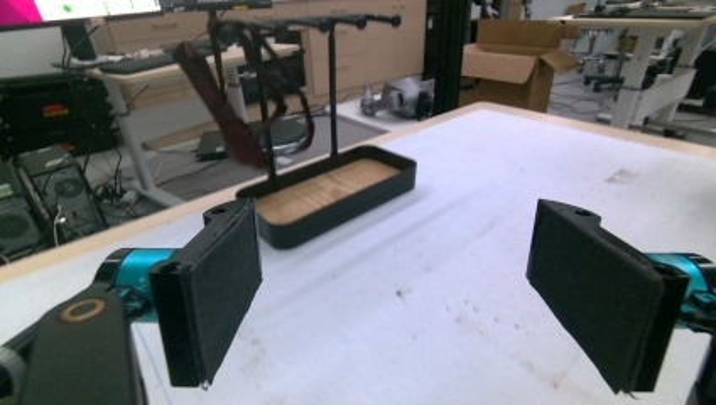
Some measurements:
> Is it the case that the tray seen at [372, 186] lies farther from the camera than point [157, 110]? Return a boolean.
False
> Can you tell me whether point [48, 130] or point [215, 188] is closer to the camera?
point [215, 188]
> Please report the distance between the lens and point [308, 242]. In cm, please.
36.4
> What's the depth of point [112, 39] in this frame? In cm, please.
202.2
